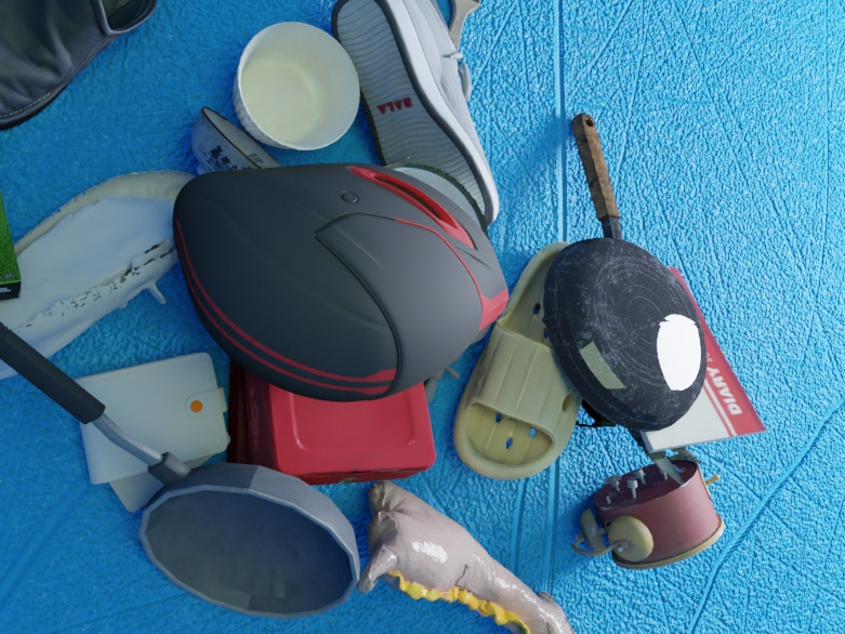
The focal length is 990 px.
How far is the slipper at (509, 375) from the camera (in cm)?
96.7
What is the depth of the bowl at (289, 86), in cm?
89.8
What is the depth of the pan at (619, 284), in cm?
100.5
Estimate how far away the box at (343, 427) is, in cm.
86.0
